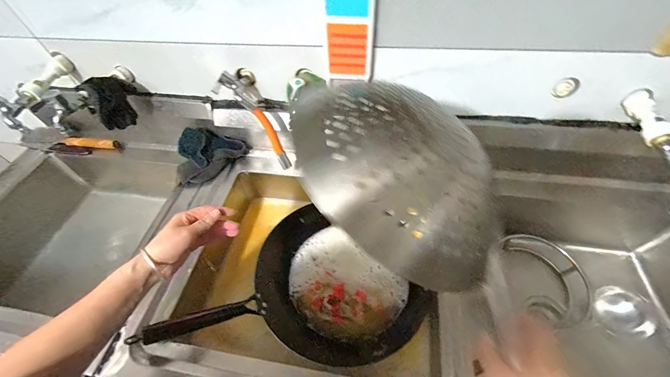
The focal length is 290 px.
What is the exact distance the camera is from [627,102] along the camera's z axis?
1.901 feet

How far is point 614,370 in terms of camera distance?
72.5 centimetres

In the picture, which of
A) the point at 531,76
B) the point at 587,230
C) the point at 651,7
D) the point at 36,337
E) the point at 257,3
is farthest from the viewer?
the point at 587,230

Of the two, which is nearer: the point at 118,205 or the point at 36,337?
the point at 36,337

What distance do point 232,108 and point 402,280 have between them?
620 millimetres

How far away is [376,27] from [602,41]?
0.418 m

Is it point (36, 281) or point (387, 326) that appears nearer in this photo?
point (387, 326)

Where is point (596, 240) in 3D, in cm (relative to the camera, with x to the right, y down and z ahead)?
(73.1, 14.5, 80.7)

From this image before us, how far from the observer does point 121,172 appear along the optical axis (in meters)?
0.943

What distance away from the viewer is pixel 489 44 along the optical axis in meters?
0.588

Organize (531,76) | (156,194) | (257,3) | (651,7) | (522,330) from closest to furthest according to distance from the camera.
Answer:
(522,330), (651,7), (531,76), (257,3), (156,194)

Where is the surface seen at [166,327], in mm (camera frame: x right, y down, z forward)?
(-314, 258, 539)

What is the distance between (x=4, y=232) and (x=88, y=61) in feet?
1.956

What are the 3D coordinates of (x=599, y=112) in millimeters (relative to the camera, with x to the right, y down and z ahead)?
(585, -168, 640)

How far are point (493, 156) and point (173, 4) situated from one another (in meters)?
0.818

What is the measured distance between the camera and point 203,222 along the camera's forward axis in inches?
18.38

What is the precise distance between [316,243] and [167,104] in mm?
546

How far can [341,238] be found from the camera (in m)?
0.797

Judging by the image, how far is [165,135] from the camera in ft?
2.778

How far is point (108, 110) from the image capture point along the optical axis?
699 millimetres

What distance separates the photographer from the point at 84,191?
0.982m

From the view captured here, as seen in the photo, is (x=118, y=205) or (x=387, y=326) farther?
(x=118, y=205)

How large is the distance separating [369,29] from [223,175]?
509mm
